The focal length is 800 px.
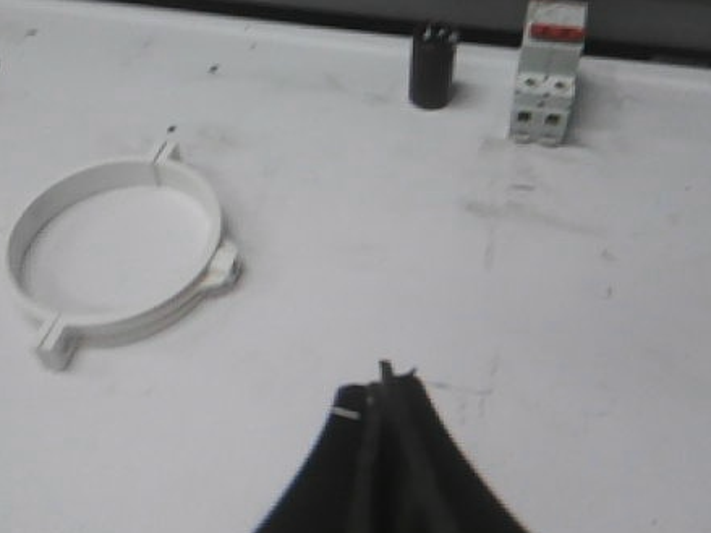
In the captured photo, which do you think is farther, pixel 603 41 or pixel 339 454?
pixel 603 41

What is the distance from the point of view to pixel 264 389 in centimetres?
40.7

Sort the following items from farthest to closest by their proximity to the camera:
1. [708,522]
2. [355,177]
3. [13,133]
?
[13,133] → [355,177] → [708,522]

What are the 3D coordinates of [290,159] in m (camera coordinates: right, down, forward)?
(-0.042, -0.069, 0.508)

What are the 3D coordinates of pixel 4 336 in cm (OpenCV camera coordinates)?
(-18.6, 3.6, 43.1)

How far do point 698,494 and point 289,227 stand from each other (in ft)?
0.84

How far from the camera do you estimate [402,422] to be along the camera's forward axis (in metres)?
0.10

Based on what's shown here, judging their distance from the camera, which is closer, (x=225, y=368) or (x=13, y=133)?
(x=225, y=368)

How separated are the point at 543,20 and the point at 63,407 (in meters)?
0.34

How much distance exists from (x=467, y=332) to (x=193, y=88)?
0.27 m

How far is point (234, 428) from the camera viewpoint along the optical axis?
1.293 feet

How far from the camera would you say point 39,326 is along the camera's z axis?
1.423ft

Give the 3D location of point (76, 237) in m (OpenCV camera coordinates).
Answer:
(-0.163, -0.017, 0.473)

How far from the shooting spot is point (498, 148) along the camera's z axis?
508 millimetres

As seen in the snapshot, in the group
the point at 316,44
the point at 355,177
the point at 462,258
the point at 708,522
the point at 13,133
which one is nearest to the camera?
the point at 708,522

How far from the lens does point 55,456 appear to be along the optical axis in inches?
15.28

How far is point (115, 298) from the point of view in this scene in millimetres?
445

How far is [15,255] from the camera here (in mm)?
450

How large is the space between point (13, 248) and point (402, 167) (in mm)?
232

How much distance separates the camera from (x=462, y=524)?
0.08m

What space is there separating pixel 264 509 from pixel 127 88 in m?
0.32

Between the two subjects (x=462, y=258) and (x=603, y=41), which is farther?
(x=603, y=41)

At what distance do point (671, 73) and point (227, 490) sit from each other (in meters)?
0.40
